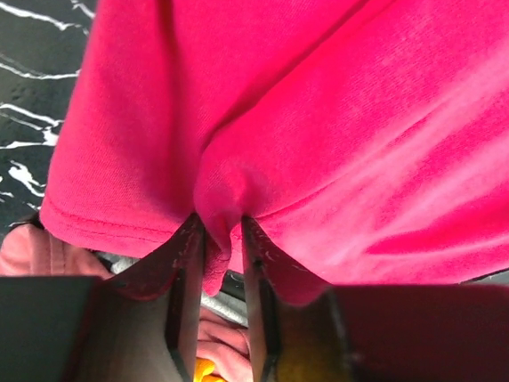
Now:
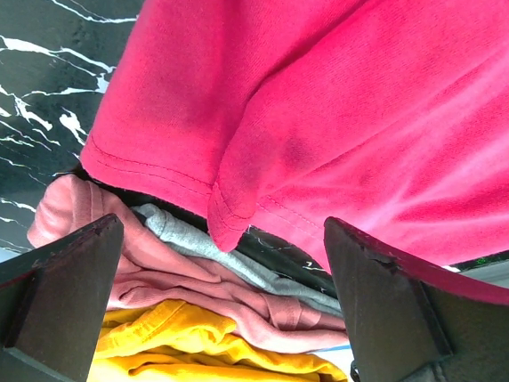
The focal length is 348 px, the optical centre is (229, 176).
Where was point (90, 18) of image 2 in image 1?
[27, 75]
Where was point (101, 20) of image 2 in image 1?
[40, 77]
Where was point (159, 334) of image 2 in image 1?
out of view
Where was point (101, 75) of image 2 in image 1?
[47, 128]
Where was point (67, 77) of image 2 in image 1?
[11, 132]
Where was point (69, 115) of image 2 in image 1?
[19, 167]
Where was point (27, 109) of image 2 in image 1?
out of view
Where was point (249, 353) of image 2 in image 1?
out of view
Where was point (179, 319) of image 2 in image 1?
hidden
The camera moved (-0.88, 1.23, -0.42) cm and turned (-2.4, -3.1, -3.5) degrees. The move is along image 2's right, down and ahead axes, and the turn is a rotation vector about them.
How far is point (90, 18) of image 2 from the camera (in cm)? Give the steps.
Same point in image 1: (27, 75)
Lens distortion: small
Corrected for the turn = (27, 75) rotated by (2.4, 3.1, 3.5) degrees = (56, 51)
Disparity in x = 56 - 90 = -34 px
Pixels from centre = 56 - 229 = -173 px
Depth = (focal length * move right - pixels from centre * move ahead) / disparity = (348 * (-0.88) - (-173) * (-0.42)) / (-34) = (-306.24 - 72.66) / (-34) = -378.9 / (-34) = 11.1 cm
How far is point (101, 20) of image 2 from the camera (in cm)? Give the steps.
Same point in image 1: (40, 77)
Lens distortion: small
Corrected for the turn = (40, 77) rotated by (2.4, 3.1, 3.5) degrees = (68, 53)
Disparity in x = 68 - 101 = -33 px
Pixels from centre = 68 - 229 = -161 px
Depth = (focal length * move right - pixels from centre * move ahead) / disparity = (348 * (-0.88) - (-161) * (-0.42)) / (-33) = (-306.24 - 67.62) / (-33) = -373.86 / (-33) = 11.3 cm
